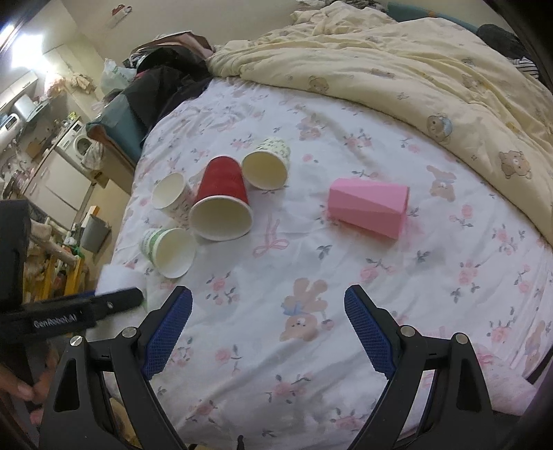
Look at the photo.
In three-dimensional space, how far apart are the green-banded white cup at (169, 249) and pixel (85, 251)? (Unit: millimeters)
about 1864 mm

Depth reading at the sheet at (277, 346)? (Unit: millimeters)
about 209 mm

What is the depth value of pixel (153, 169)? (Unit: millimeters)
about 474 mm

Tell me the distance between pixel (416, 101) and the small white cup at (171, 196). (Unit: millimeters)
about 441 mm

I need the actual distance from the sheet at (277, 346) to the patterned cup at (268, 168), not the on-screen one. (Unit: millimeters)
about 236 mm

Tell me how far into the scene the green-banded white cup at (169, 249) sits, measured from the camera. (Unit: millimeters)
about 282 mm

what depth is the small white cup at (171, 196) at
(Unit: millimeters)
about 302 mm

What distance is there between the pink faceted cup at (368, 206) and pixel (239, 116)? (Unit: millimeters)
about 419 mm

